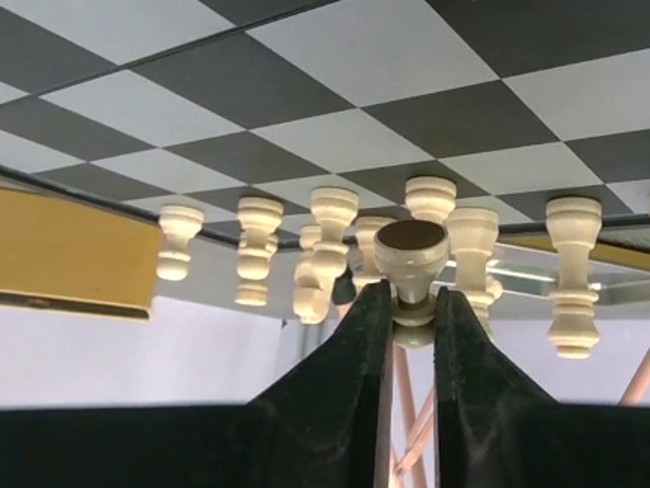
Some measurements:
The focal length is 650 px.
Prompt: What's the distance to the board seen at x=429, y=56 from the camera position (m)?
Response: 0.120 m

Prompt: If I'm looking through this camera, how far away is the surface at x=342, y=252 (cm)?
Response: 22.7 cm

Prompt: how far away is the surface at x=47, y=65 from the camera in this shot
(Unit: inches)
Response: 5.8 in

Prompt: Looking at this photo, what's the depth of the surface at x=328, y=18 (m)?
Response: 0.113 m

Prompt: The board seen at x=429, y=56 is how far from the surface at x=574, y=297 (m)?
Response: 0.101 m

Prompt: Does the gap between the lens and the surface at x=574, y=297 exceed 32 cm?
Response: nope

